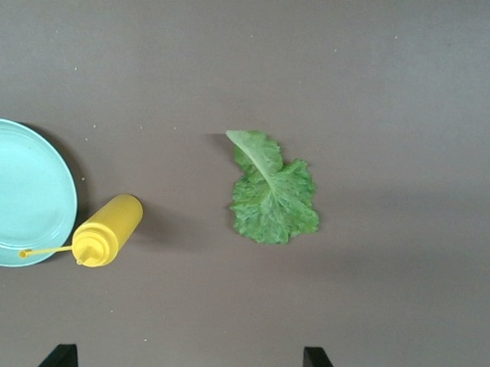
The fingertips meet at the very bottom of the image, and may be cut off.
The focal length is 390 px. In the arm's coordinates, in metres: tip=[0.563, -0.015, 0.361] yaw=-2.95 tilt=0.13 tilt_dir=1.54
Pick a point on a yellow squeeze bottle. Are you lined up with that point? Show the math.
Yellow squeeze bottle: at (100, 238)
Spot straight below the gripper: (216, 194)
Offset right in the image ≈ -0.111 m
Offset up in the image ≈ -0.016 m
Image right, in the arm's axes = (cos(yaw), sin(yaw)) = (cos(-2.95), sin(-2.95)) = (-0.982, -0.190)
Image up, in the arm's axes = (-sin(yaw), cos(yaw)) = (0.190, -0.982)
Move = offset right * image right + offset up * image up = -0.111 * (-0.982, -0.190) + (-0.016) * (0.190, -0.982) = (0.106, 0.037) m
Target = tip + move = (0.563, -0.015) + (0.106, 0.037) = (0.669, 0.022) m
Distance to move = sqrt(0.106^2 + 0.037^2) = 0.112 m
Lined up (within 0.02 m)? 0.112 >= 0.02, so no
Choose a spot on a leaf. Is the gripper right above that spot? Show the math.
Leaf: at (272, 196)
Spot straight below the gripper: (216, 194)
Offset right in the image ≈ 0.073 m
Offset up in the image ≈ -0.001 m
Image right, in the arm's axes = (cos(yaw), sin(yaw)) = (cos(-2.95), sin(-2.95)) = (-0.982, -0.190)
Image up, in the arm's axes = (-sin(yaw), cos(yaw)) = (0.190, -0.982)
Move = offset right * image right + offset up * image up = 0.073 * (-0.982, -0.190) + (-0.001) * (0.190, -0.982) = (-0.072, -0.013) m
Target = tip + move = (0.563, -0.015) + (-0.072, -0.013) = (0.491, -0.028) m
Distance to move = sqrt((-0.072)^2 + (-0.013)^2) = 0.073 m
Lined up (within 0.02 m)? 0.073 >= 0.02, so no
